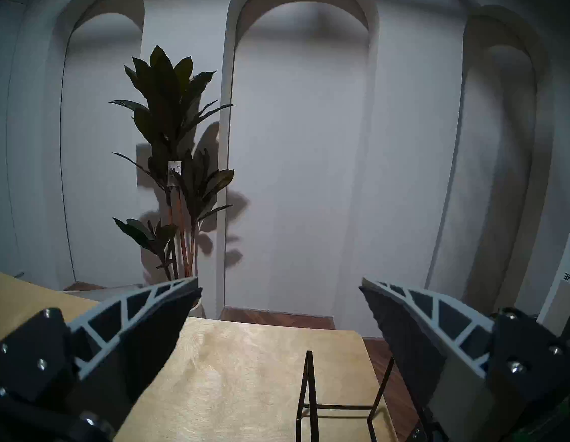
If you measured from the camera, how much farther would the spot at x=226, y=227 be than the spot at x=383, y=110 (m)? A rough figure will do. Digits only.
Answer: 0.4
Between the spot at x=271, y=227 and the spot at x=133, y=6, how far is it (m)? A rough figure will do. Digits only.
Answer: 1.7
Could you figure out which of the spot at x=81, y=255 and the spot at x=385, y=37 is farther away?
Answer: spot at x=81, y=255
Estimate the real-world distance between the spot at x=359, y=378 and the spot at x=385, y=37. Answer in m. A rough figure will do. Digits only.
Answer: 1.5
Let me know the depth of the spot at x=271, y=227. Answer in m. A rough figure will do. Digits only.
Answer: 1.6
Less than 0.9 m from the camera: is that where the spot at x=359, y=378 is?
Answer: yep
